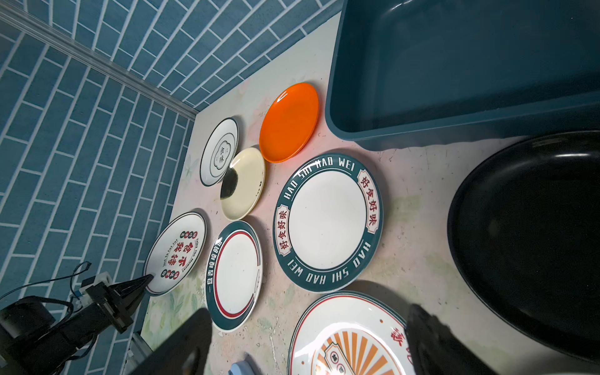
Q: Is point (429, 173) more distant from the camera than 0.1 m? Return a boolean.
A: true
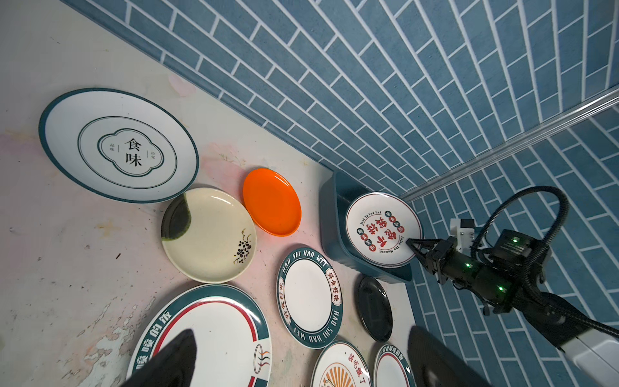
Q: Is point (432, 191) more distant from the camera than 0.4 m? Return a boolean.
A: true
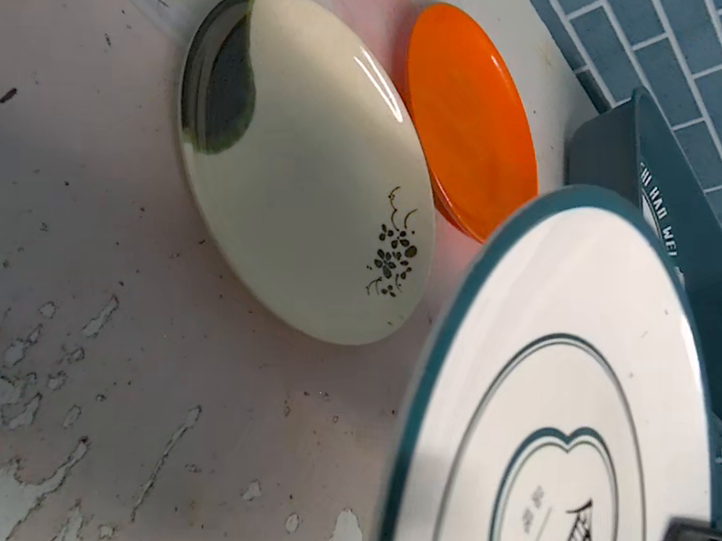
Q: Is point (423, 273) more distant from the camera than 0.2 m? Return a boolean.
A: true
